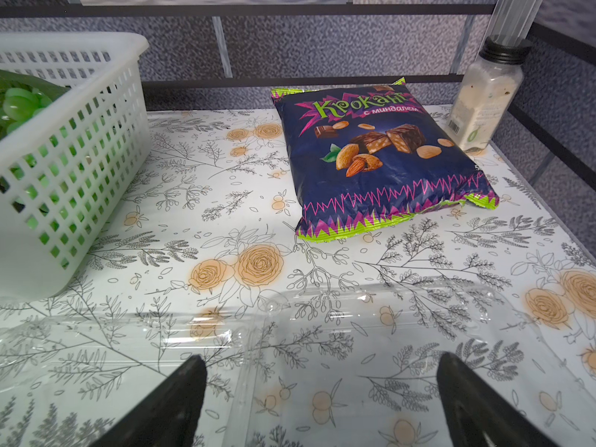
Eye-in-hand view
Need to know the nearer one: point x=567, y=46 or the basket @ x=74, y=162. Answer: basket @ x=74, y=162
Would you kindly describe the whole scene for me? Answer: A white surface printed with orange flowers and grey sprigs stands against a grey, brick-patterned wall. A perforated basket with something green inside is on the left, a shiny packaged snack lies towards the back, and a clear container with a black lid is at the right. Transparent plastic lies across the front, where two blurry dark gripper tips can be seen.
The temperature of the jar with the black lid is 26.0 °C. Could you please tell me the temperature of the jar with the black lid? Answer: 26.0 °C
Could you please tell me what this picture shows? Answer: It shows a tabletop with a floral covering, holding a dark blue bag of sweets, a white plastic basket and a clear jar with a black lid, with two dark gripper fingertips at the bottom edge.
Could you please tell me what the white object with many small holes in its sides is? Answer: A plastic basket
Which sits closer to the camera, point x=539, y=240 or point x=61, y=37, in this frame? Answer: point x=539, y=240
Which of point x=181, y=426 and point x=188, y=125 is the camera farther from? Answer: point x=188, y=125
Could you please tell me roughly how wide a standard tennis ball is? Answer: A standard tennis ball is about 6.7 centimetres in diameter.
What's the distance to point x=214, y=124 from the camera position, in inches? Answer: 14.0
